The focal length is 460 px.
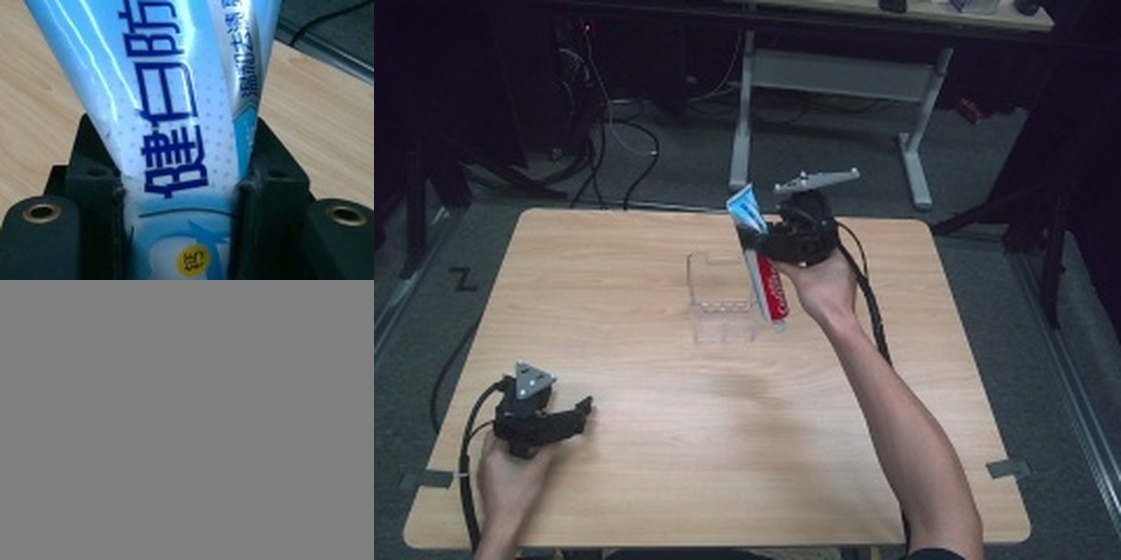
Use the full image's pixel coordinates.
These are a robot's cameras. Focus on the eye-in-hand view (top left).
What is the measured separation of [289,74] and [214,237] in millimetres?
347

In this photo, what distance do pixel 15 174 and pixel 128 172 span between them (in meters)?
0.304

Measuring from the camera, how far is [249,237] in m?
0.084

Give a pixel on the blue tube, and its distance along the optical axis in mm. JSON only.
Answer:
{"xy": [149, 76], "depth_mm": 82}

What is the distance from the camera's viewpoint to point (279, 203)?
82mm

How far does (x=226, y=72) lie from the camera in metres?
0.085

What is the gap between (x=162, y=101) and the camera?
8.2 centimetres

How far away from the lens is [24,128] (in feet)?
1.259

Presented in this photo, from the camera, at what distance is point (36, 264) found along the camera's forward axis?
0.060m

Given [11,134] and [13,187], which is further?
[11,134]

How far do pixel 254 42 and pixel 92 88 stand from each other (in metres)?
0.032

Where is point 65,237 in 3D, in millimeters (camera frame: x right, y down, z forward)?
(-18, 14, 66)

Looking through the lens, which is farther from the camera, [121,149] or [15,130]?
[15,130]

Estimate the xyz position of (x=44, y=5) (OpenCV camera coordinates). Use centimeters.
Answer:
(-2.6, -2.5, 8.0)

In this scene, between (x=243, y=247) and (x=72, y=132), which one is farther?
(x=72, y=132)

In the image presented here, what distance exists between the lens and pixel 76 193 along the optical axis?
0.255 ft

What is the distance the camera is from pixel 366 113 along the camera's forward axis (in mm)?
386
